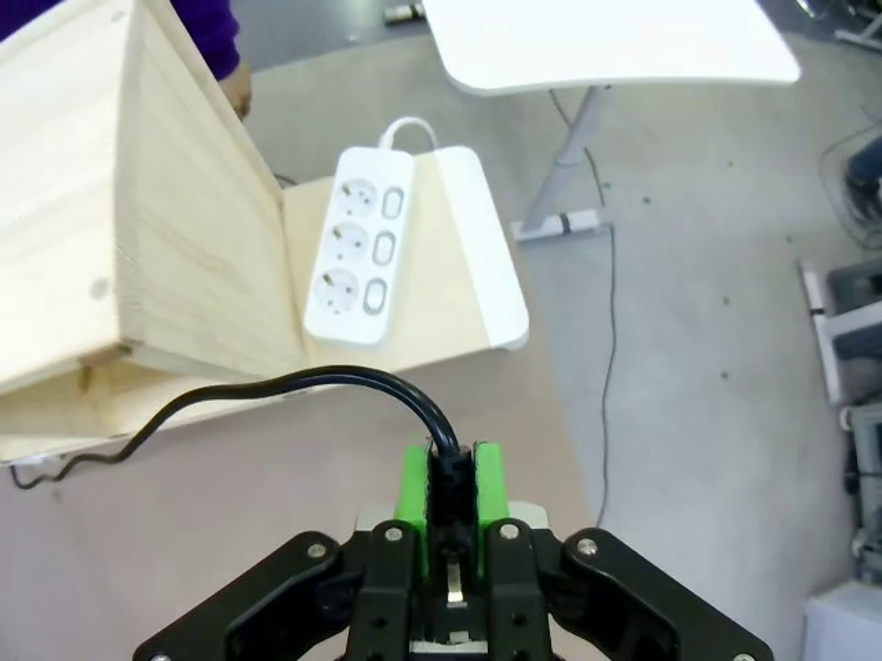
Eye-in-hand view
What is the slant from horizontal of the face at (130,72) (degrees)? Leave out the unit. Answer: 87
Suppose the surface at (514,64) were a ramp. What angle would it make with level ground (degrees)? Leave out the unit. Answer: 1
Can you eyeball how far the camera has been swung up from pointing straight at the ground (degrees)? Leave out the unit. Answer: 10
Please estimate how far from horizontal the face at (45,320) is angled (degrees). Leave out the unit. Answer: 1
